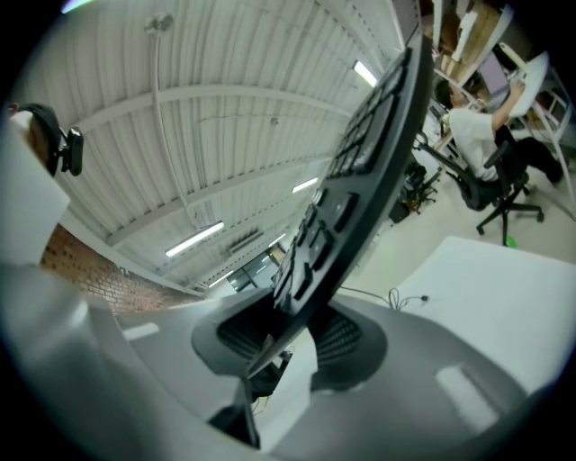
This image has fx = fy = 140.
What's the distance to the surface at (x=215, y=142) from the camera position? 1521 millimeters
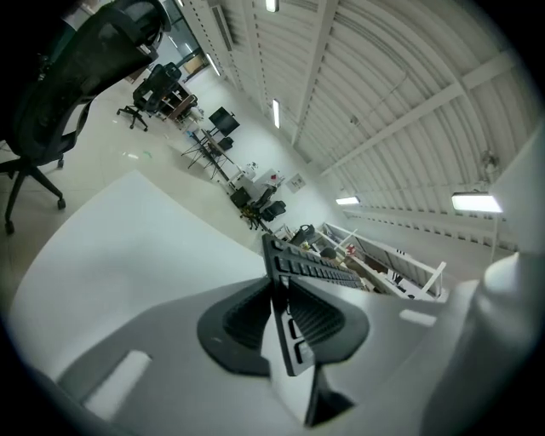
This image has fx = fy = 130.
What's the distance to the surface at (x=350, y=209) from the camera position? 3849 millimeters
